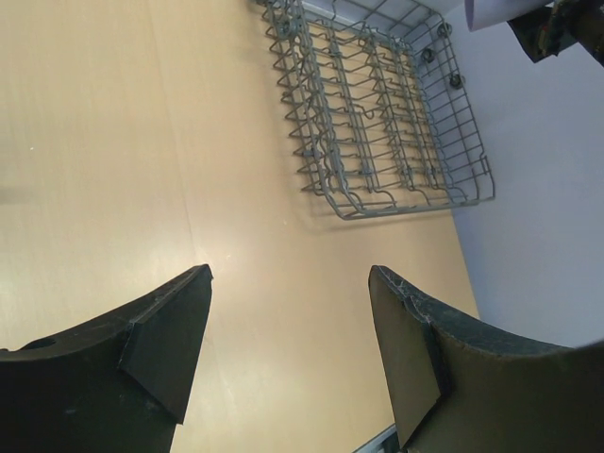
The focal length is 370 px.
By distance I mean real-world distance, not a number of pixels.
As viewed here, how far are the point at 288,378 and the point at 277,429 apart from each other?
0.196 feet

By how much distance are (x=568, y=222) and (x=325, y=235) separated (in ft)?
1.546

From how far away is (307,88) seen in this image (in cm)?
60.7

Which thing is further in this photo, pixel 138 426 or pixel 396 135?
pixel 396 135

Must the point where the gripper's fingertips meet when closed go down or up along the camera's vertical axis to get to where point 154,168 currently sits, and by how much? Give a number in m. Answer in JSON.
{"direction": "up", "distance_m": 0.089}

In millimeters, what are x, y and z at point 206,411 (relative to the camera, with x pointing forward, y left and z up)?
(401, 108, -196)

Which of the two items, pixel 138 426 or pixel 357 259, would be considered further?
pixel 357 259

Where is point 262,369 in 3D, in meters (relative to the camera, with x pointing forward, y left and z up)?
(0.454, 0.052, -0.170)

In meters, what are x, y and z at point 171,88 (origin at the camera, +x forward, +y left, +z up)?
(0.461, 0.168, 0.180)

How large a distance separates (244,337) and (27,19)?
413 mm

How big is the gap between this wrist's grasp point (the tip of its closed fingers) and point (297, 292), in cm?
36.9

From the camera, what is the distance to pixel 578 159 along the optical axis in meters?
0.658

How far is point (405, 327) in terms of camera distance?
3.82 inches

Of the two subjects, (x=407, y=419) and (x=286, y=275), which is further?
(x=286, y=275)

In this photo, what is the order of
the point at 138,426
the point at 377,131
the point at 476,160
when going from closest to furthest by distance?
1. the point at 138,426
2. the point at 377,131
3. the point at 476,160

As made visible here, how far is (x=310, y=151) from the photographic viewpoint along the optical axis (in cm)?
57.8

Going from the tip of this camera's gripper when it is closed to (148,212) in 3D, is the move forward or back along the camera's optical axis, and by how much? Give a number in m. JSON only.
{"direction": "forward", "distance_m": 0.261}

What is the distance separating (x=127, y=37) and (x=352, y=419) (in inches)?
22.88

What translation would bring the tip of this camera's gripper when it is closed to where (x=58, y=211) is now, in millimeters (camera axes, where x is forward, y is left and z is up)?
(207, 235, 36)

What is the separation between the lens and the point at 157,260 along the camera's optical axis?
15.95 inches

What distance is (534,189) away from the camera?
71.2 centimetres

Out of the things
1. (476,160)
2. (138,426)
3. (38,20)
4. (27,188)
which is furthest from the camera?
(476,160)

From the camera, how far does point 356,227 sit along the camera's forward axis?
2.016 feet

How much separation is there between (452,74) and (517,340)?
85.9 centimetres

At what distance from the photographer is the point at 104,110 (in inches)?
15.92

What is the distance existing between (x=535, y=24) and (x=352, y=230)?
0.364 meters

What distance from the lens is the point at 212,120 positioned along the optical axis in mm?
489
